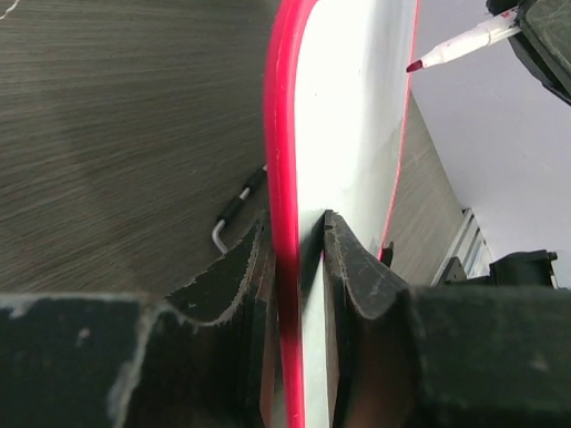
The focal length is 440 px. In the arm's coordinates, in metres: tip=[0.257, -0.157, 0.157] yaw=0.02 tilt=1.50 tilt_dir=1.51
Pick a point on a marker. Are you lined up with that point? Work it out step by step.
Marker: at (500, 27)
Going straight down, the gripper lands at: (298, 220)
Offset right in the picture ≈ 0.037 m
Offset up in the picture ≈ 0.075 m
Picture right, in the arm's axes = (cos(yaw), sin(yaw)) = (cos(0.02), sin(0.02)) = (1.000, 0.020)
Picture up, in the arm's axes = (-sin(yaw), cos(yaw)) = (-0.020, 1.000)
Move = offset right × picture right + offset up × picture up = 0.037 × (1.000, 0.020) + 0.075 × (-0.020, 1.000) = (0.035, 0.076) m
Target = tip + move = (0.257, -0.157) + (0.035, 0.076) = (0.292, -0.081) m
Distance to move = √(0.035² + 0.076²) = 0.084 m
Lined up (within 0.02 m)? 0.084 ≥ 0.02, so no
